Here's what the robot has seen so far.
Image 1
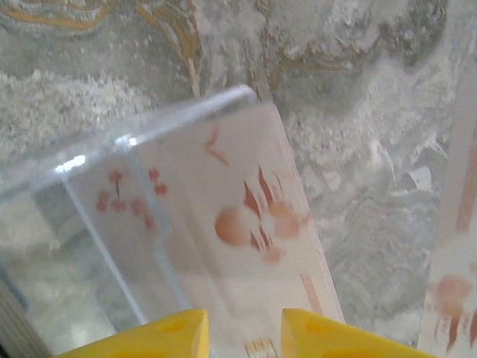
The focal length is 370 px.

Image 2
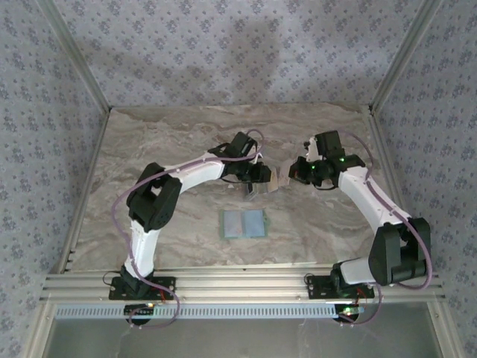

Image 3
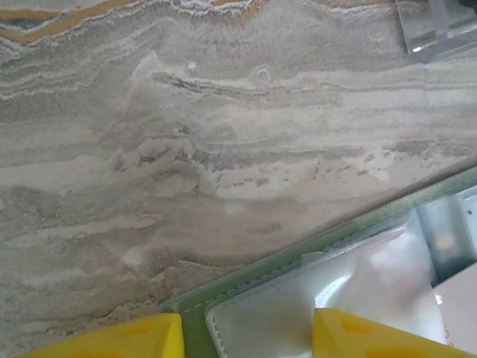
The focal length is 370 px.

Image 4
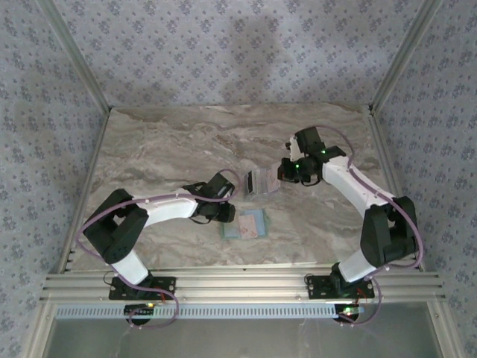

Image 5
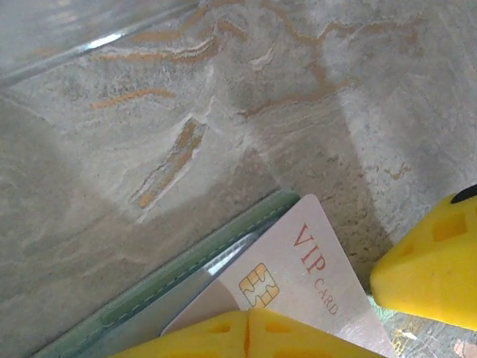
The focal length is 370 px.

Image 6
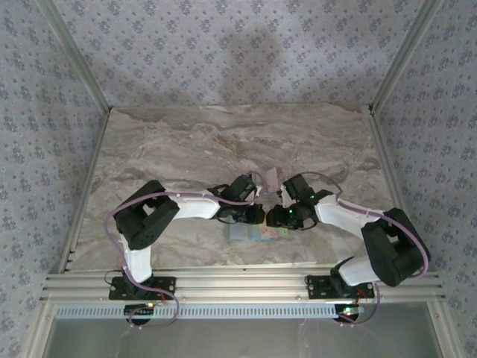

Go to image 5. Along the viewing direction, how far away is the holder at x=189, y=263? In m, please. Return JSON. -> {"answer_m": 0.088}
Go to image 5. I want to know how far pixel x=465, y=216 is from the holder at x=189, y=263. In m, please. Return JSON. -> {"answer_m": 0.084}
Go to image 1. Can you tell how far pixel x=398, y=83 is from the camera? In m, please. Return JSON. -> {"answer_m": 0.256}
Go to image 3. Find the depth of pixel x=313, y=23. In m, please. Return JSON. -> {"answer_m": 0.092}
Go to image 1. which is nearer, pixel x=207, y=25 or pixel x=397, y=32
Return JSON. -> {"answer": "pixel x=207, y=25"}
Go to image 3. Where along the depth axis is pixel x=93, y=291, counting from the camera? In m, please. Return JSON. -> {"answer_m": 0.088}
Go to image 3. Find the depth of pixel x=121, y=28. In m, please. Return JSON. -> {"answer_m": 0.083}
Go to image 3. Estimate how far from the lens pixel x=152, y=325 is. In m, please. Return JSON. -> {"answer_m": 0.078}
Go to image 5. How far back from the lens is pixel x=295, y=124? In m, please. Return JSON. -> {"answer_m": 0.105}
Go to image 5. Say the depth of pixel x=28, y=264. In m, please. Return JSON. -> {"answer_m": 0.069}
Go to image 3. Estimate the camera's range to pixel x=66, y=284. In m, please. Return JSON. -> {"answer_m": 0.086}
